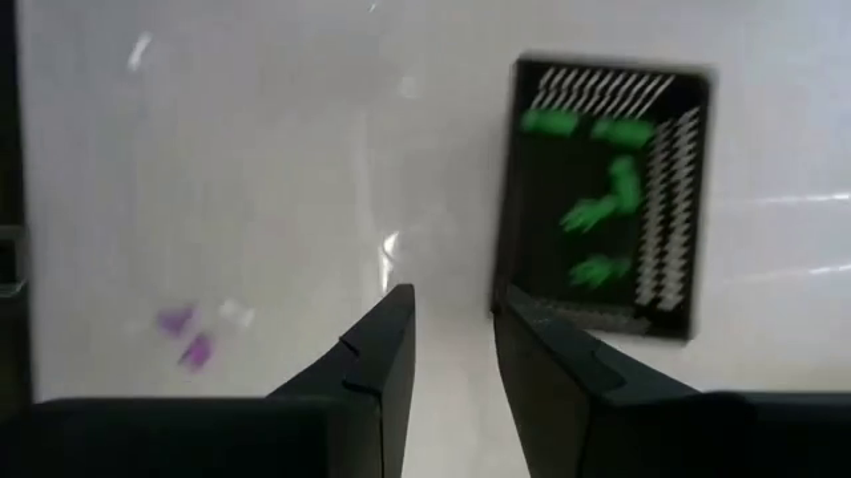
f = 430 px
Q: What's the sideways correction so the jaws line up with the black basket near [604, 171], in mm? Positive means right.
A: 111
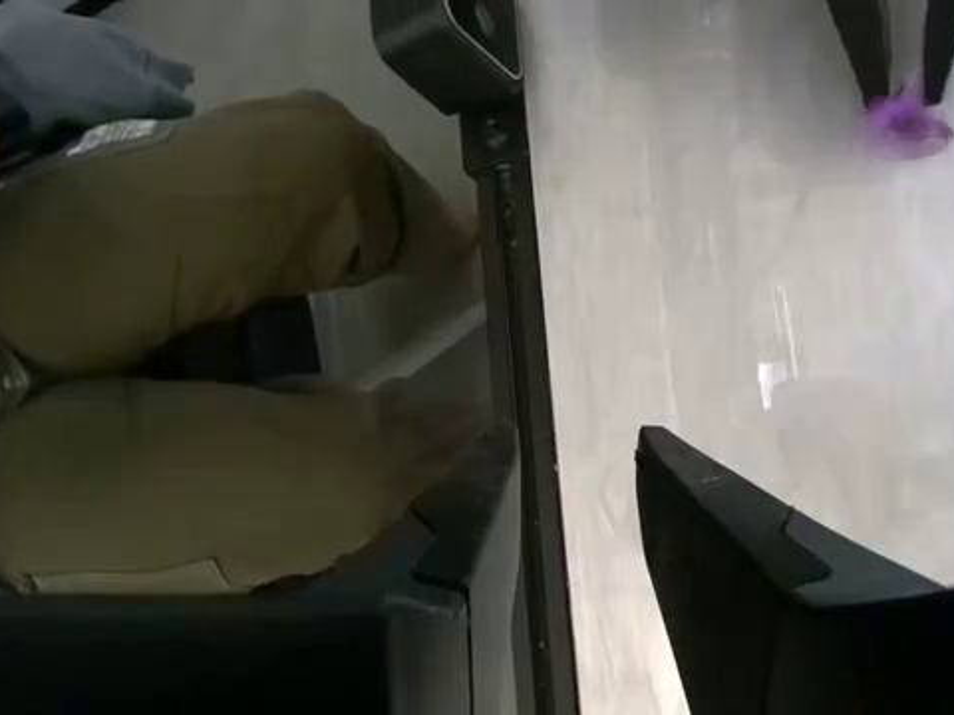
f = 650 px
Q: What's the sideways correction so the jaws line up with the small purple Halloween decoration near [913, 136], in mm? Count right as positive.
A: 89
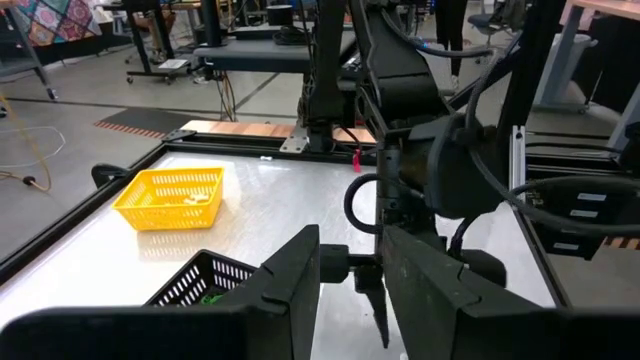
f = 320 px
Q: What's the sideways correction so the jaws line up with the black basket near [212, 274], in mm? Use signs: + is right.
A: -153
